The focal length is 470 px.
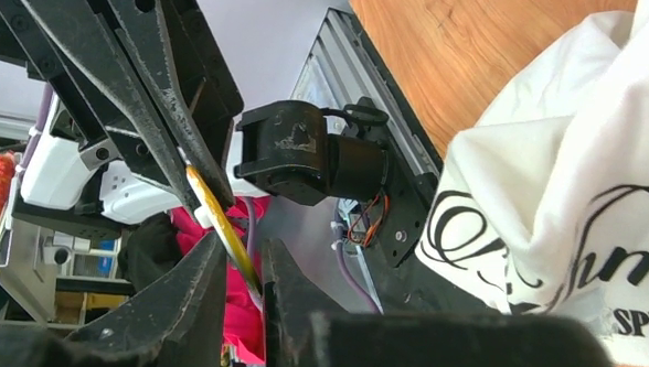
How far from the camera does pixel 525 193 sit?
0.165 m

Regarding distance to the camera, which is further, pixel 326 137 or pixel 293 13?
pixel 293 13

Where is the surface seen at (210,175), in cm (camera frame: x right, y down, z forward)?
(-3.7, -0.2, 14.8)

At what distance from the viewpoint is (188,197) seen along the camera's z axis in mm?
147

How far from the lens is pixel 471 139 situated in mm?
179

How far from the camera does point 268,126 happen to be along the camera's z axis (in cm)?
42.0

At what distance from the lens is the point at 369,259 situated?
19.46 inches

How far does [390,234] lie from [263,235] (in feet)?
1.209

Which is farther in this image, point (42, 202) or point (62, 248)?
point (62, 248)

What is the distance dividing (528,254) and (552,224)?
1.0 cm

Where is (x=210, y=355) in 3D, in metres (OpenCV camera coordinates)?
(-0.026, 0.039, 0.106)

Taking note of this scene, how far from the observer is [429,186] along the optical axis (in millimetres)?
433

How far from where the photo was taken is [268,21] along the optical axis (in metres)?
0.682

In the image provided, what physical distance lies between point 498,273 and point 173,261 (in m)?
0.596

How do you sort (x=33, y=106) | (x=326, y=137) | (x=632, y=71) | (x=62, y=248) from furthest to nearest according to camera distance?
(x=62, y=248) > (x=33, y=106) > (x=326, y=137) > (x=632, y=71)

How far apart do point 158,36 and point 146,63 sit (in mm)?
11

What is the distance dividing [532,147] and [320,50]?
0.570 metres

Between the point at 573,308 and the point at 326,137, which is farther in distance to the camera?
the point at 326,137

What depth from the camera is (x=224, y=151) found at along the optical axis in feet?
0.628

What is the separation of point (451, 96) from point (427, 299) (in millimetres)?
175

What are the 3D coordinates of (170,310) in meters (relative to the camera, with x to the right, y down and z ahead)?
(-0.028, 0.023, 0.083)

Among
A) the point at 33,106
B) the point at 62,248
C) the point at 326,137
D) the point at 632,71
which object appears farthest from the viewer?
the point at 62,248

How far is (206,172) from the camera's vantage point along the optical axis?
14.7 centimetres
